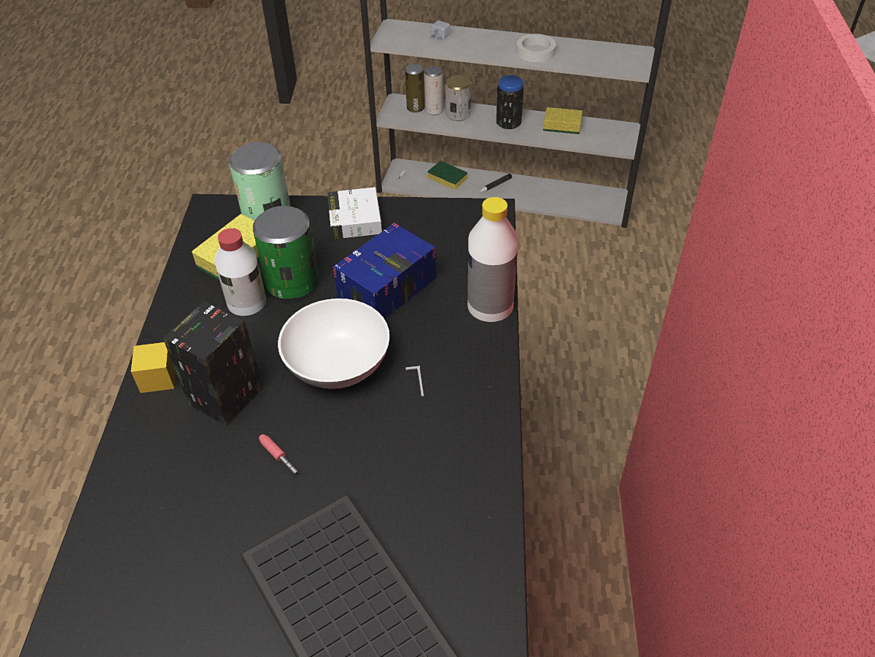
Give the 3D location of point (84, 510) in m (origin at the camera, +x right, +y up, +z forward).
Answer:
(-0.394, -0.203, 0.942)

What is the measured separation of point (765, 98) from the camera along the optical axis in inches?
39.25

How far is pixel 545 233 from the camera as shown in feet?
8.185

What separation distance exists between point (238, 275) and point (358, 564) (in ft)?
1.360

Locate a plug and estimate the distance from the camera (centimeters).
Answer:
[276,452], 97.6 centimeters

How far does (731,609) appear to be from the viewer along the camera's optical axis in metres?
1.083

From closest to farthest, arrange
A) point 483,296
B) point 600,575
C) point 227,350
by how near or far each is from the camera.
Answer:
point 227,350
point 483,296
point 600,575

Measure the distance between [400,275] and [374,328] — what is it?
8.0 centimetres

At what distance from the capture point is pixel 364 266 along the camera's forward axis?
111.3cm

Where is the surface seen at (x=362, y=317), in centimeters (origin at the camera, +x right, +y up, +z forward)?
(-9.8, 1.5, 109.3)

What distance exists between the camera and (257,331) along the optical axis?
1.120 m

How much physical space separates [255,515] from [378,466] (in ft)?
0.482

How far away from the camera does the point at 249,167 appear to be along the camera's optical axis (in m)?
1.180

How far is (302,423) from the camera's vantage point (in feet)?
3.339

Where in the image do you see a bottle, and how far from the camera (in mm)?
(492, 263), 1047 mm

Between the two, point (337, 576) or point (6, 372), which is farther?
point (6, 372)

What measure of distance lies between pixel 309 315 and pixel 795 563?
63.4 cm

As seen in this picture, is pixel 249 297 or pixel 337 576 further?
pixel 249 297

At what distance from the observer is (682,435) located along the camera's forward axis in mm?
1353
